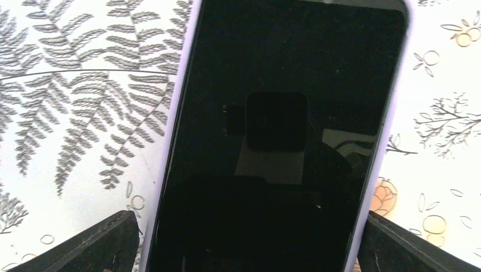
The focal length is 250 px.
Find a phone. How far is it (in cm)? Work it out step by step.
Pixel: (289, 62)
Opposite edges: (169, 115), (382, 157)
Size in pixels = sqrt((382 - 169)^2 + (157 - 115)^2) = 217 px
Physical size ≈ 8.4 cm
Distance = focal length * physical size / size in pixels = 250 * 8.4 / 217 = 9.7 cm
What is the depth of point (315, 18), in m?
0.091
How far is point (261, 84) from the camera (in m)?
0.093
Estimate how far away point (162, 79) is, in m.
0.099
